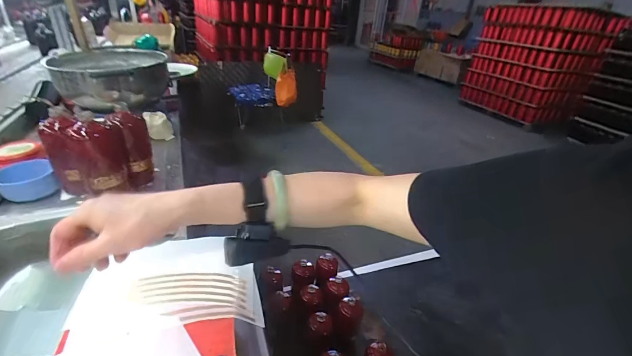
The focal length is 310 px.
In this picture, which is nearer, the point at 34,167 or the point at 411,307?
the point at 34,167

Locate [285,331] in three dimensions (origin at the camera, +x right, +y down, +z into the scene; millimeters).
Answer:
(-100, 501, 1028)

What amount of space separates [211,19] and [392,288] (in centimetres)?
219.7

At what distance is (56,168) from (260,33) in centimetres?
221.0

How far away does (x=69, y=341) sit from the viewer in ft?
1.31

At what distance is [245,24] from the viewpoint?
7.656 feet

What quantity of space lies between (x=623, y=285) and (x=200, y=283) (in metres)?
0.49

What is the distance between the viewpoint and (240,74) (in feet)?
8.93

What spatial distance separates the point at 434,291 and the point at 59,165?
1.26 metres

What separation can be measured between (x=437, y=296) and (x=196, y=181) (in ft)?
5.41

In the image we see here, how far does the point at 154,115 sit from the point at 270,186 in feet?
2.39

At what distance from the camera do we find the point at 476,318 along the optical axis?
112.5 cm

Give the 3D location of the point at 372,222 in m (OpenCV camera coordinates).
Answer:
(0.067, 0.053, 0.374)

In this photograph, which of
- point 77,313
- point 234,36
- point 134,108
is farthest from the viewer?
point 234,36

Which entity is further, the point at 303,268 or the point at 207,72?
the point at 207,72

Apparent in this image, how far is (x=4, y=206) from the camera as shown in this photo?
0.66 metres

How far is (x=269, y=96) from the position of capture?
242.8 centimetres

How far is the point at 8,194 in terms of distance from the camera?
2.153 ft

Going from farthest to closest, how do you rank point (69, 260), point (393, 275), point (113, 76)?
point (393, 275) → point (113, 76) → point (69, 260)

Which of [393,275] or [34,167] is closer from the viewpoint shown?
[34,167]

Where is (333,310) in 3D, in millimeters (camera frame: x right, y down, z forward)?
(56, 418, 990)

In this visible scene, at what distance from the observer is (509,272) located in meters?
0.25

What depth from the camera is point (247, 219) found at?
0.35 m
